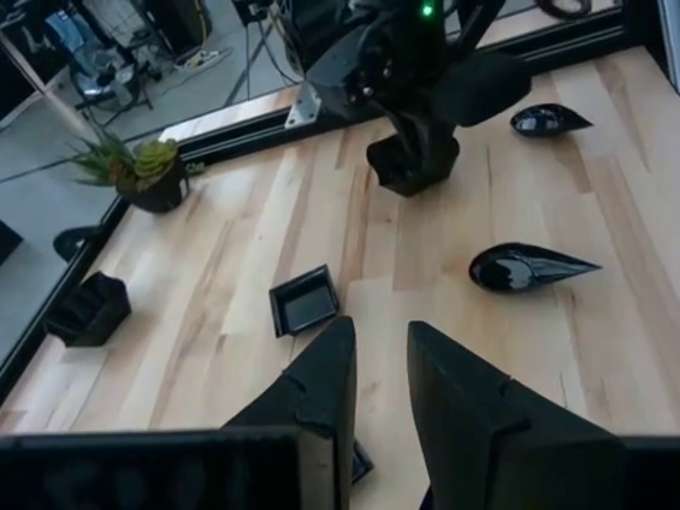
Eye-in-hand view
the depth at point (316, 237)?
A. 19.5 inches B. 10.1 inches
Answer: A
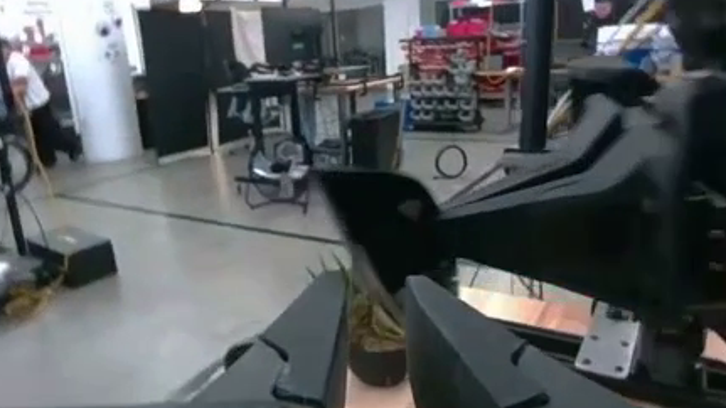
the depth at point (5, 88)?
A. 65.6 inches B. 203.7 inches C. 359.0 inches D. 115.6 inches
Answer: D
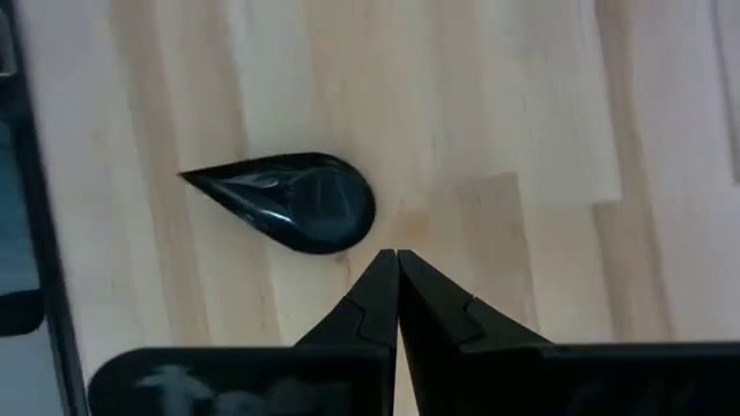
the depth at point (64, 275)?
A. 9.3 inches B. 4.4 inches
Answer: A
